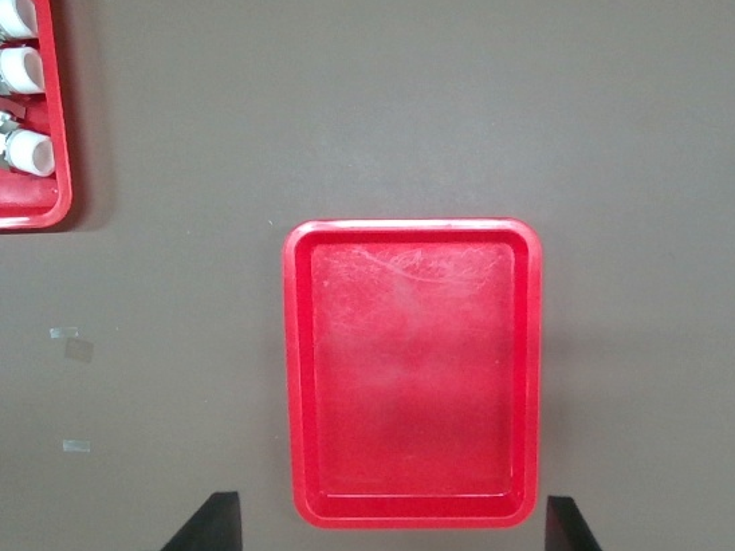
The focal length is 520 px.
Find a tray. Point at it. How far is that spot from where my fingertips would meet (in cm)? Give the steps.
Where the fingertips would meet: pixel (398, 507), depth ≈ 16.4 cm
Tray: pixel (305, 384), depth ≈ 55.8 cm
Forward = object depth - fingertip depth = 55.8 - 16.4 = 39.4 cm
Right of the fingertips ≈ -12.6 cm
Down from the fingertips ≈ 1.1 cm
Straight-line distance = √(forward² + right² + down²) = √(39.4² + (-12.6)² + 1.1²) = 41.4 cm
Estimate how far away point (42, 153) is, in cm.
51.5
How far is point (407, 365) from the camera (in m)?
0.573
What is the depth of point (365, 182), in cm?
55.0
